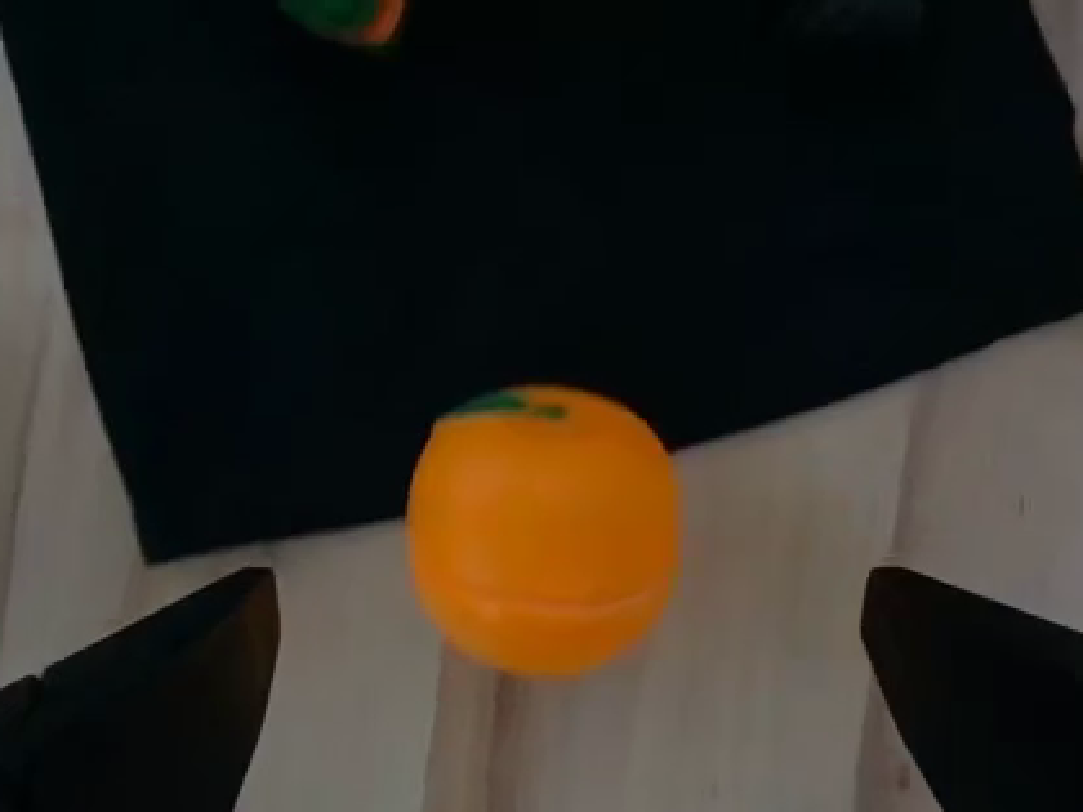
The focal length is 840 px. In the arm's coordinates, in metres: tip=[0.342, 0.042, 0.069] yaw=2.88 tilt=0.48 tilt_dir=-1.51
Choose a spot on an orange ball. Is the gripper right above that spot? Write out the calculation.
Orange ball: pixel (545, 491)
Where the gripper would land: (595, 603)
Offset right in the image ≈ -0.008 m
Offset up in the image ≈ 0.020 m
Image right, in the arm's axes = (cos(yaw), sin(yaw)) = (cos(2.88), sin(2.88)) = (-0.966, 0.259)
Image up, in the arm's axes = (-sin(yaw), cos(yaw)) = (-0.259, -0.966)
Move = offset right × image right + offset up × image up = -0.008 × (-0.966, 0.259) + 0.020 × (-0.259, -0.966) = (0.003, -0.021) m
Target = tip + move = (0.342, 0.042) + (0.003, -0.021) = (0.345, 0.021) m
Length of the move = √(0.003² + (-0.021)²) = 0.021 m
Lined up (within 0.02 m)? 0.021 ≥ 0.02, so no
